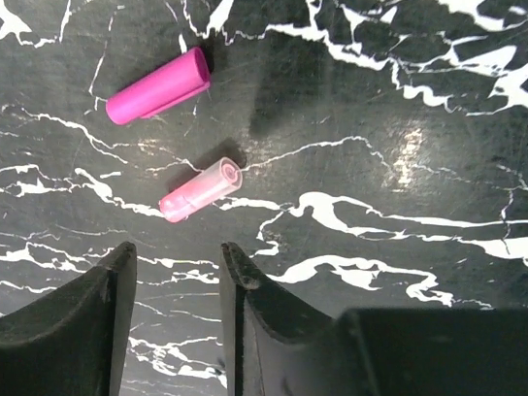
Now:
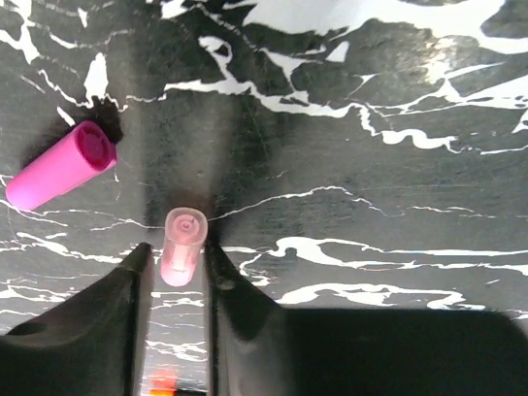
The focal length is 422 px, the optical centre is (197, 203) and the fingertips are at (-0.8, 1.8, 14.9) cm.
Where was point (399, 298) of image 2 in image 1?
[384, 279]
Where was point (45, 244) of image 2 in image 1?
[94, 185]
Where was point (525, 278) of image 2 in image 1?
[487, 257]
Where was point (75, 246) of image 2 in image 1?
[121, 189]
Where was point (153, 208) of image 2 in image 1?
[212, 148]
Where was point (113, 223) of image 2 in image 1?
[169, 163]
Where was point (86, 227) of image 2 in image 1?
[143, 166]
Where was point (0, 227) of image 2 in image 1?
[63, 160]
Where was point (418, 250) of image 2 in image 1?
[409, 217]
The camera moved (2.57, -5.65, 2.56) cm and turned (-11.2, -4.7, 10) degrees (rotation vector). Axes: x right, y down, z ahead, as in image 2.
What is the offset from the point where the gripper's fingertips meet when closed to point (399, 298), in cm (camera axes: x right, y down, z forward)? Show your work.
In image 1: (384, 279)
Lens distortion: small
Corrected for the turn = (384, 279) rotated by (11.2, 4.7, -10) degrees = (429, 160)
Disparity in y = 160 - 298 = -138 px
Pixels from centre = 160 - 203 = -43 px
Depth = (focal length · move down - pixels from centre · move ahead) / disparity = (422 · (-5.65) - (-43) · 2.56) / (-138) = (-2384.3 - (-110.08)) / (-138) = -2274.22 / (-138) = 16.5 cm
Right of the camera = (x - centre x) · depth / focal length = (399 - 197) · 16.5 / 422 = 7.9 cm
Down from the camera = (y - centre y) · depth / focal length = (298 - 203) · 16.5 / 422 = 3.7 cm
From the fingertips = (right, down, depth) - fingertips = (7.9, 3.7, 16.5) - (-0.8, 1.8, 14.9) = (8.7, 1.9, 1.6) cm
If I closed now, would that point be between the fingertips? no
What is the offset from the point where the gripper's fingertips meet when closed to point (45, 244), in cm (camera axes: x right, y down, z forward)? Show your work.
In image 1: (94, 185)
Lens distortion: small
Corrected for the turn = (94, 185) rotated by (11.2, 4.7, -10) degrees = (119, 118)
Disparity in y = 118 - 244 = -126 px
Pixels from centre = 118 - 203 = -85 px
Depth = (focal length · move down - pixels from centre · move ahead) / disparity = (422 · (-5.65) - (-85) · 2.56) / (-126) = (-2384.3 - (-217.6)) / (-126) = -2166.7 / (-126) = 17.2 cm
Right of the camera = (x - centre x) · depth / focal length = (45 - 197) · 17.2 / 422 = -6.2 cm
Down from the camera = (y - centre y) · depth / focal length = (244 - 203) · 17.2 / 422 = 1.7 cm
From the fingertips = (right, down, depth) - fingertips = (-6.2, 1.7, 17.2) - (-0.8, 1.8, 14.9) = (-5.4, -0.1, 2.3) cm
If I closed now, would that point be between the fingertips? no
